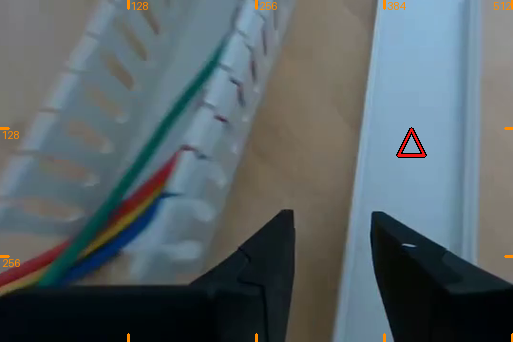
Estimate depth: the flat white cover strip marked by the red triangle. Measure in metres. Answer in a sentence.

From the viewpoint of this photo, the flat white cover strip marked by the red triangle is 0.146 metres away.

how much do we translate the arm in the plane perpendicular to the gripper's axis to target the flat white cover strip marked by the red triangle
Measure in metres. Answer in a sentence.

To center the flat white cover strip marked by the red triangle on the tool axis, the gripper moves 0.043 metres right and 0.017 metres up.

